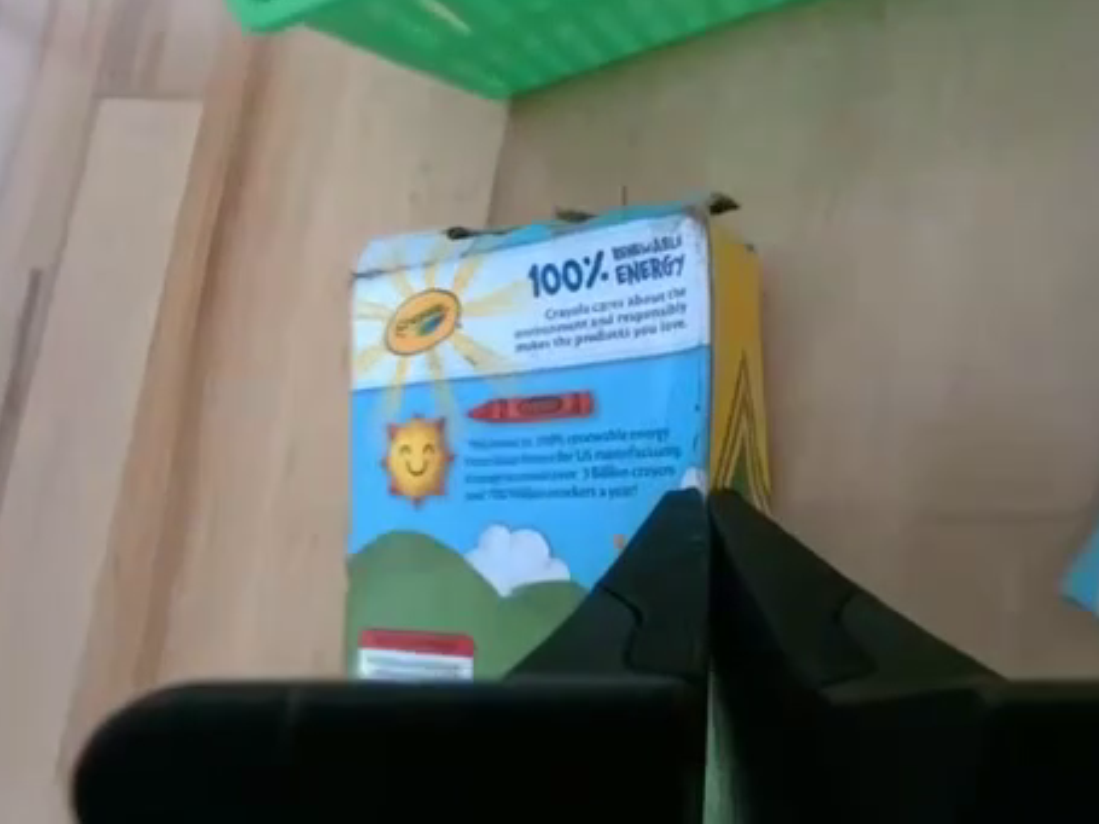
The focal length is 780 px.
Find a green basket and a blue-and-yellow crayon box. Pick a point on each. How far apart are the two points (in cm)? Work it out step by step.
Green basket: at (508, 22), depth ≈ 13.7 cm
Blue-and-yellow crayon box: at (556, 368), depth ≈ 11.9 cm
Offset across the image ≈ 6.2 cm
Depth offset = 13.7 − 11.9 = 1.8 cm
Straight-line distance = √(offset across the image² + depth offset²) = √(6.2² + 1.8²) = 6.5 cm
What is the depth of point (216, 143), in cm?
19.9
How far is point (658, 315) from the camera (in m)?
0.11
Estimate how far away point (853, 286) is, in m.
0.14
